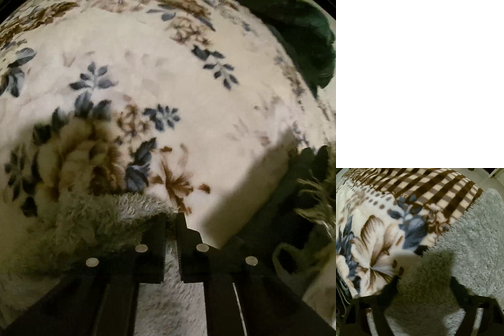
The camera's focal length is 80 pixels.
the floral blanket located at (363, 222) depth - 12cm
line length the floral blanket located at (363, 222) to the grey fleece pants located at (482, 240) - 24cm
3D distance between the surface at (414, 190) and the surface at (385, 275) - 17cm
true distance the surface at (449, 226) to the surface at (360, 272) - 19cm
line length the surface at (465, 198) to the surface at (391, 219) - 15cm
